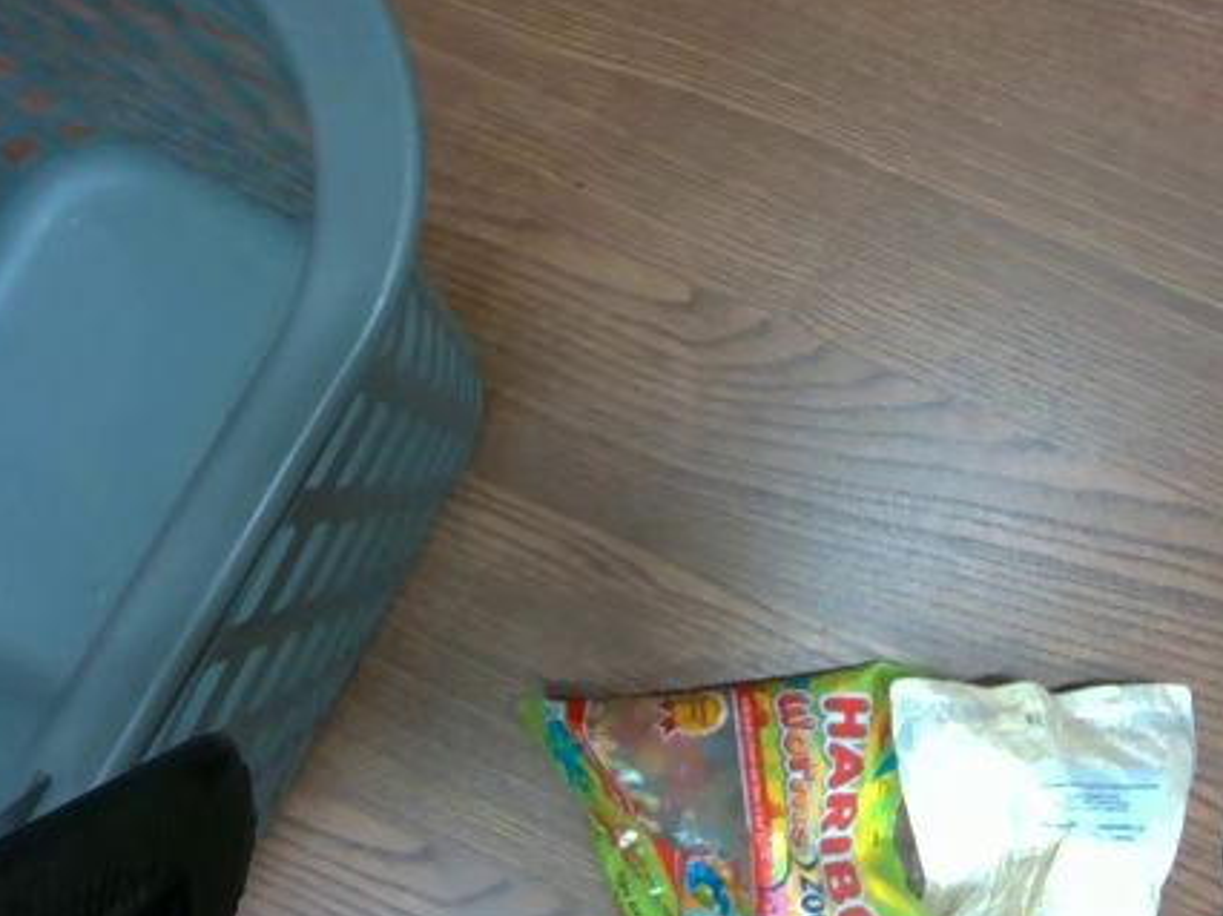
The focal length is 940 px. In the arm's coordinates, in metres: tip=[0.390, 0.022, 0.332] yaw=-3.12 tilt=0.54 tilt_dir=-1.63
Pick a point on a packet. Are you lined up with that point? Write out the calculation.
Packet: at (1049, 776)
Going straight down, the gripper lands at: (698, 593)
Gap right in the image: about 0.145 m
Gap up in the image: about -0.072 m
Image right, in the arm's axes = (cos(yaw), sin(yaw)) = (cos(-3.12), sin(-3.12)) = (-1.000, -0.022)
Image up, in the arm's axes = (-sin(yaw), cos(yaw)) = (0.022, -1.000)
Move = gap right * image right + gap up * image up = 0.145 * (-1.000, -0.022) + (-0.072) * (0.022, -1.000) = (-0.147, 0.069) m
New position = tip + move = (0.390, 0.022) + (-0.147, 0.069) = (0.243, 0.091) m
Length of the move = sqrt((-0.147)^2 + 0.069^2) = 0.162 m
Lined up (within 0.02 m)? 0.162 >= 0.02, so no
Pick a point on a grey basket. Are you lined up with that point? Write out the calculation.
Grey basket: at (142, 377)
Going straight down, the gripper lands at: (698, 593)
Gap right in the image: about -0.262 m
Gap up in the image: about 0.099 m
Image right, in the arm's axes = (cos(yaw), sin(yaw)) = (cos(-3.12), sin(-3.12)) = (-1.000, -0.022)
Image up, in the arm's axes = (-sin(yaw), cos(yaw)) = (0.022, -1.000)
Move = gap right * image right + gap up * image up = -0.262 * (-1.000, -0.022) + 0.099 * (0.022, -1.000) = (0.264, -0.093) m
New position = tip + move = (0.390, 0.022) + (0.264, -0.093) = (0.654, -0.071) m
Length of the move = sqrt(0.264^2 + (-0.093)^2) = 0.280 m
Lined up (within 0.02 m)? 0.280 >= 0.02, so no
